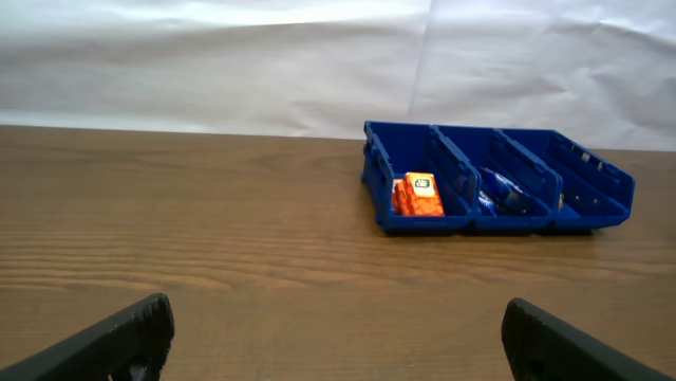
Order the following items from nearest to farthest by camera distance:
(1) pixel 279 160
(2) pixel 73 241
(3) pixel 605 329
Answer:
1. (3) pixel 605 329
2. (2) pixel 73 241
3. (1) pixel 279 160

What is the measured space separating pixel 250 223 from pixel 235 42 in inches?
11.64

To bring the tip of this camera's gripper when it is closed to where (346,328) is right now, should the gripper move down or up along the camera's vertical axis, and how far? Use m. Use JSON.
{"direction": "down", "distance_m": 0.079}

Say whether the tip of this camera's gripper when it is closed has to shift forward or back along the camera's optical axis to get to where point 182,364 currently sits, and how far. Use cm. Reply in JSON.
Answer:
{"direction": "forward", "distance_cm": 15.3}

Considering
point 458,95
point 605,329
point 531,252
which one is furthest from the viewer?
point 458,95

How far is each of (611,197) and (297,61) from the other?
0.465m

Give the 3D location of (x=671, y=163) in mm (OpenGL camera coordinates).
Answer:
(655, 54, -654)

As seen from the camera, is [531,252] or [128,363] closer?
[128,363]

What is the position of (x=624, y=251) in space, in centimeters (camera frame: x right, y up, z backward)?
(35.5, -7.2, -40.9)

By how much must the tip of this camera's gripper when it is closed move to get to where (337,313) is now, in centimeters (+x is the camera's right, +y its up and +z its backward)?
(0.6, -7.1, -20.3)

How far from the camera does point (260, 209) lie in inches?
16.48

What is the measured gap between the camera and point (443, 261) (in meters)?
0.367

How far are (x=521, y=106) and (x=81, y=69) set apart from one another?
734 mm

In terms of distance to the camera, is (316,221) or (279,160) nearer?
(316,221)

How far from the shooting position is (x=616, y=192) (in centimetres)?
40.7

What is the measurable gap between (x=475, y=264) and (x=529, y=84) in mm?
400

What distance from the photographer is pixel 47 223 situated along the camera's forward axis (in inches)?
14.32

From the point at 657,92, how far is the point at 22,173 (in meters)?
1.035

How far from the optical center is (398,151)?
49.8cm

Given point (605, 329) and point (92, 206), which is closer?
point (605, 329)

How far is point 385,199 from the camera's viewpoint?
14.79 inches

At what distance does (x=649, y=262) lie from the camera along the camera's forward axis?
1.296 feet

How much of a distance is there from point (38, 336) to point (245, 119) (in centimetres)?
40.6

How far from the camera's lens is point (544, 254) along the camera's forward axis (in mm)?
390

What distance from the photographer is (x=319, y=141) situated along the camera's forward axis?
0.605 m

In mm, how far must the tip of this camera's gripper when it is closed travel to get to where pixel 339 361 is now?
191

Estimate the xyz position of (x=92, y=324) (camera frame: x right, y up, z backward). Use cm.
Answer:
(-19.0, -10.6, -27.1)
